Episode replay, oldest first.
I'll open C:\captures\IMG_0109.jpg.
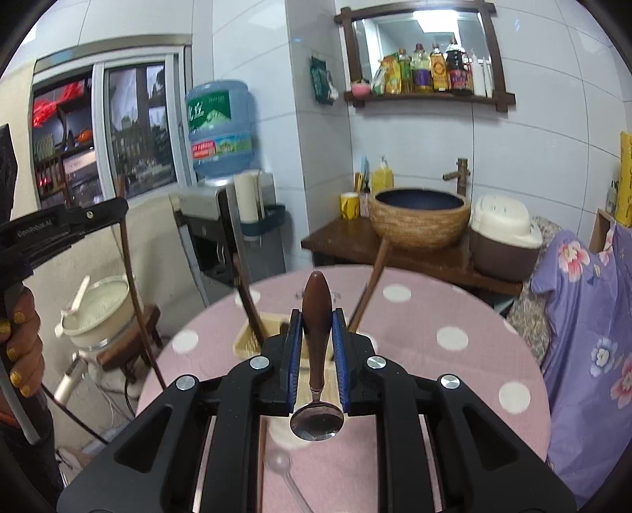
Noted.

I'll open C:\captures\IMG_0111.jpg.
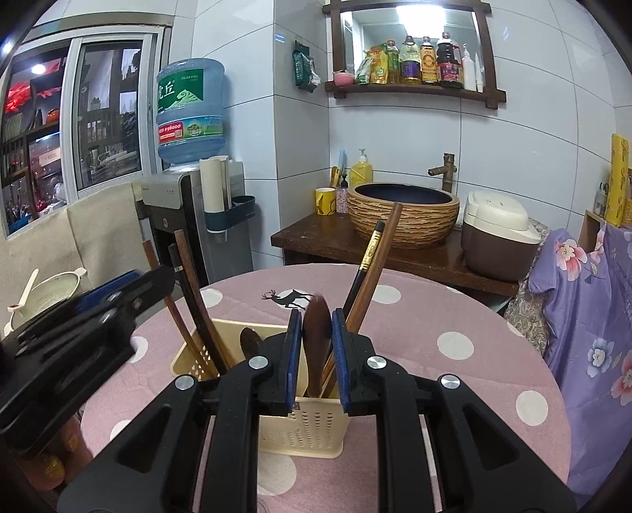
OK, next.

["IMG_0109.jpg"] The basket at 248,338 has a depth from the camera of 29 cm.
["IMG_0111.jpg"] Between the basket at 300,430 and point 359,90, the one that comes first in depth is the basket at 300,430.
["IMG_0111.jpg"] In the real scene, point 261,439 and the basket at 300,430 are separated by 6 cm, point to point.
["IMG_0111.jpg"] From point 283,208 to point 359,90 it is 60 cm.
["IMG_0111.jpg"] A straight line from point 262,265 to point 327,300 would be 58 cm long.
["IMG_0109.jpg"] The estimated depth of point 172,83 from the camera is 75 cm.
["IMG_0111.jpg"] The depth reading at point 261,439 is 19 cm.
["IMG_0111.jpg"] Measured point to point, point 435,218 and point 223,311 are 57 cm apart.
